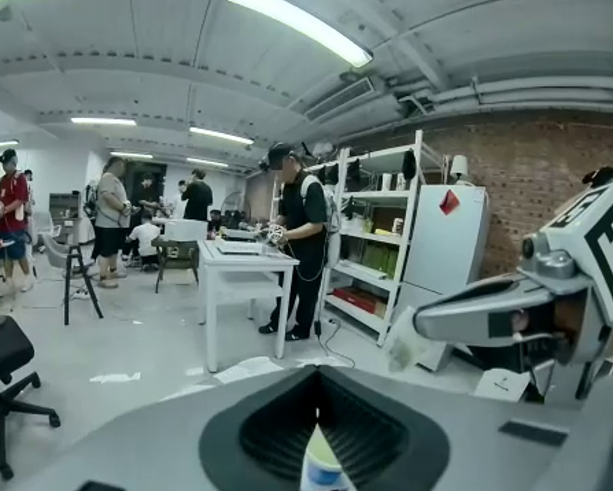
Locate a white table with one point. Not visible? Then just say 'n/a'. column 243, row 261
